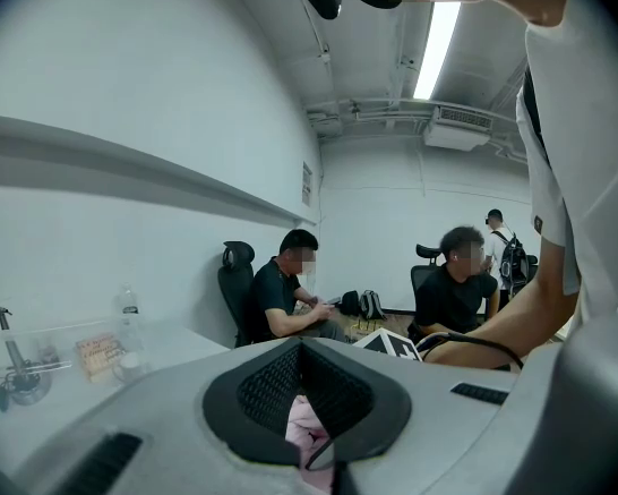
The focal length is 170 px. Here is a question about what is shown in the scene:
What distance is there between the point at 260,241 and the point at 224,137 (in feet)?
2.961

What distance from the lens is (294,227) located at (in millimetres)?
2265

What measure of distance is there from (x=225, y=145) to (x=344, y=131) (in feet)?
8.135

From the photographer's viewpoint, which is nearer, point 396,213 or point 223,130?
point 223,130

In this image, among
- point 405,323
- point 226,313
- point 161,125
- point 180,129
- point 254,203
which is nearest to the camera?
point 161,125

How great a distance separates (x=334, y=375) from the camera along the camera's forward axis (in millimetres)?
73

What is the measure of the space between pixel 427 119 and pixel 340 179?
1632mm

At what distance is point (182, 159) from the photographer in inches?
23.18

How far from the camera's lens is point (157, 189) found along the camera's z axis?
2.012 feet

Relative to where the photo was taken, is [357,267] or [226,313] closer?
[226,313]

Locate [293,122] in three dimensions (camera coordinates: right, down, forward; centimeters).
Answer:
(-15.7, -141.4, 170.0)

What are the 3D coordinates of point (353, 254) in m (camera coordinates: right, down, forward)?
(0.707, 0.105, 2.667)

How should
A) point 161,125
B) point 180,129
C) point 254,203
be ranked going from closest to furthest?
point 161,125, point 180,129, point 254,203

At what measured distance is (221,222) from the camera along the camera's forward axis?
1.037 metres

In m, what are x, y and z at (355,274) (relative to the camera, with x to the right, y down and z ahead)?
(0.749, 0.429, 2.659)

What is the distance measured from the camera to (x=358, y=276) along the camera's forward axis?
2.653m

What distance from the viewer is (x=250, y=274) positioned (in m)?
1.128

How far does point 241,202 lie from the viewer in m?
1.221

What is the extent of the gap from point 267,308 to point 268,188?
94.8cm

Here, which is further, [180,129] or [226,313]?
[226,313]

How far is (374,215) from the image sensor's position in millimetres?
2582

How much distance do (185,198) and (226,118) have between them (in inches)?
20.71

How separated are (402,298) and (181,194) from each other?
2978mm
